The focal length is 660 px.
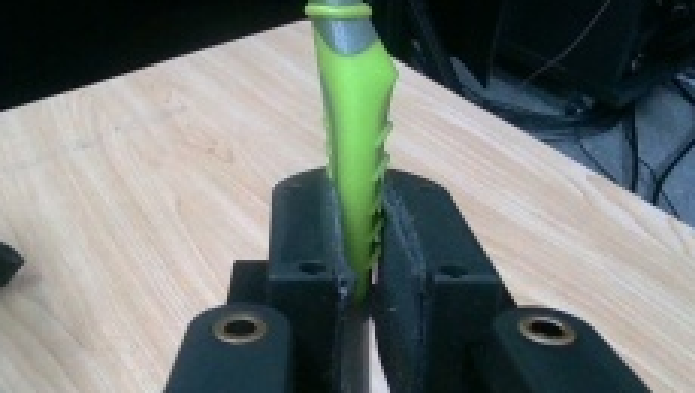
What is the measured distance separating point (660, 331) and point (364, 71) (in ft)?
1.061

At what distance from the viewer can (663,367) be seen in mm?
341

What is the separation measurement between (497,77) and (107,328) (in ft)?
4.932

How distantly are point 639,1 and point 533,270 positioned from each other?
1.207 m

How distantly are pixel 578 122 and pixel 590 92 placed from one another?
96 mm

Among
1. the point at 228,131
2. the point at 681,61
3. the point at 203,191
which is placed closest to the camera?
the point at 203,191

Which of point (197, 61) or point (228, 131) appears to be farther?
point (197, 61)

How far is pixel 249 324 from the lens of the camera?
72mm

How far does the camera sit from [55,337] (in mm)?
329

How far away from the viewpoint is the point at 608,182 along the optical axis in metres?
0.458

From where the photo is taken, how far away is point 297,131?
49.1 cm

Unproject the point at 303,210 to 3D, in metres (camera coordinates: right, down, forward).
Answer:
(-0.006, 0.002, 0.092)

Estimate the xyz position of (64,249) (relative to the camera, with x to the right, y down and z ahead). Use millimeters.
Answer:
(-170, 32, 380)

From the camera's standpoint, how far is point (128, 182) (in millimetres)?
432

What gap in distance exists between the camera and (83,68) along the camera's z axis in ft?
2.403

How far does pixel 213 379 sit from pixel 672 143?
1769 mm

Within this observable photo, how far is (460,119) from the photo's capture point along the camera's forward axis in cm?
51.5

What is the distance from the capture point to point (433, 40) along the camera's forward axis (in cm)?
154.1

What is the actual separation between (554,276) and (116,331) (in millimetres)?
246

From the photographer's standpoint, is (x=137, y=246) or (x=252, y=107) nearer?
(x=137, y=246)

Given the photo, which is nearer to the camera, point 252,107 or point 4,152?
point 4,152

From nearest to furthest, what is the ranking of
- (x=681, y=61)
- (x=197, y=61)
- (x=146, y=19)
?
(x=197, y=61), (x=146, y=19), (x=681, y=61)

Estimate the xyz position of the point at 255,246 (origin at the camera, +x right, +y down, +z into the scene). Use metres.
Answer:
(-0.056, 0.030, 0.392)
